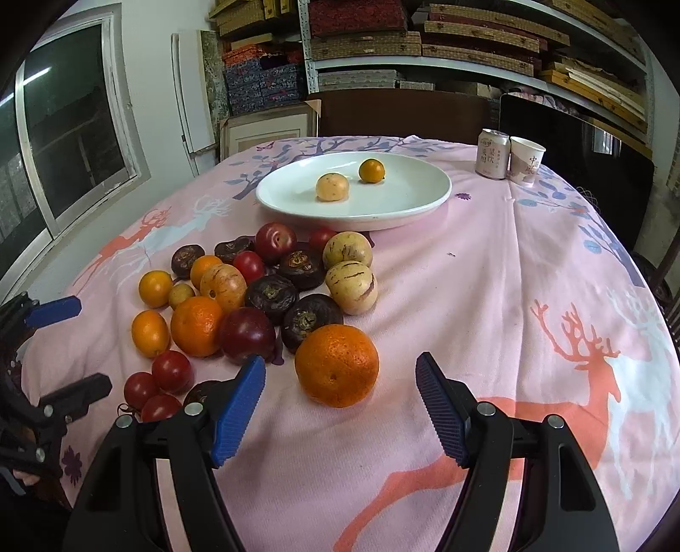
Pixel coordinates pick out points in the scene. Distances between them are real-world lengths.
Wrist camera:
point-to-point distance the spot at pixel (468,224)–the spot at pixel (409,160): 0.17 m
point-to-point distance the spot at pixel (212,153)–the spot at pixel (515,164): 1.62 m
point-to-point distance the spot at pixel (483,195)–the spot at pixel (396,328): 0.29 m
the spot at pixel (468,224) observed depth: 0.28 m
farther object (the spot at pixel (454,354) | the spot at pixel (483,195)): The spot at pixel (483,195)
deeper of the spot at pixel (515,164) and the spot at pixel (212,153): The spot at pixel (212,153)
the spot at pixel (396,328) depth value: 0.19 m
